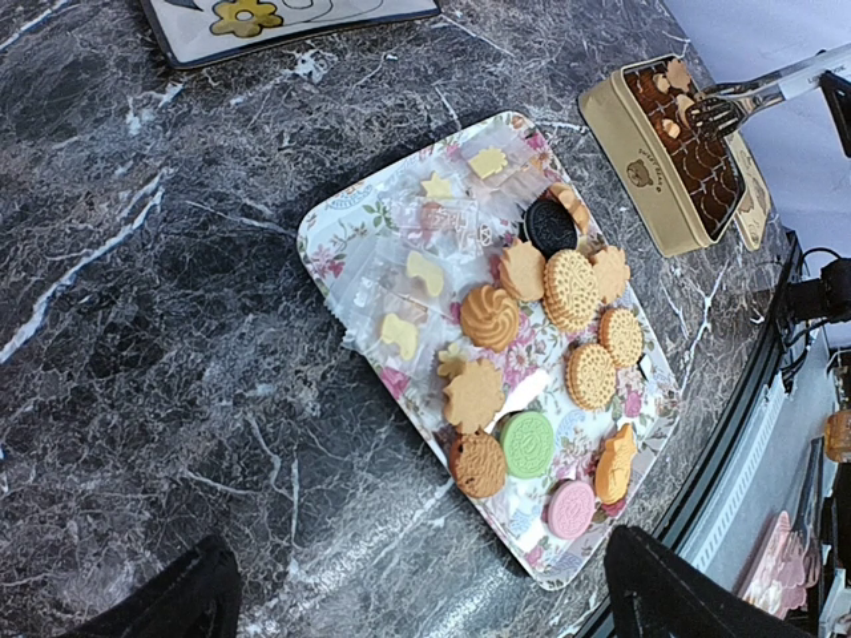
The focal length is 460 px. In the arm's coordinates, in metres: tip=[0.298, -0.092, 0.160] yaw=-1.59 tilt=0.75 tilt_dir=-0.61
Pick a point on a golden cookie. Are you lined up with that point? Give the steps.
Golden cookie: pixel (521, 262)
Going straight down, the gripper lands at: (292, 475)
Offset right in the image ≈ 0.136 m
Offset up in the image ≈ 0.124 m
Image right, in the arm's axes = (cos(yaw), sin(yaw)) = (cos(-1.59), sin(-1.59)) = (-0.019, -1.000)
Image up, in the arm's axes = (-sin(yaw), cos(yaw)) = (1.000, -0.019)
Move = offset right · image right + offset up · image up = 0.136 · (-0.019, -1.000) + 0.124 · (1.000, -0.019) = (0.121, -0.138) m
Target = tip + move = (0.298, -0.092) + (0.121, -0.138) = (0.419, -0.230) m
Distance to move = √(0.121² + (-0.138)²) = 0.184 m
Lined up (within 0.02 m)? 0.184 ≥ 0.02, so no
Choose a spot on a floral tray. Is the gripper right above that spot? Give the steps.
Floral tray: pixel (645, 402)
Going straight down, the gripper lands at: (292, 475)
Offset right in the image ≈ 0.287 m
Offset up in the image ≈ 0.031 m
Image right, in the arm's axes = (cos(yaw), sin(yaw)) = (cos(-1.59), sin(-1.59)) = (-0.019, -1.000)
Image up, in the arm's axes = (-sin(yaw), cos(yaw)) = (1.000, -0.019)
Move = offset right · image right + offset up · image up = 0.287 · (-0.019, -1.000) + 0.031 · (1.000, -0.019) = (0.026, -0.288) m
Target = tip + move = (0.298, -0.092) + (0.026, -0.288) = (0.324, -0.380) m
Distance to move = √(0.026² + (-0.288)²) = 0.289 m
Lined up (within 0.02 m)? 0.289 ≥ 0.02, so no
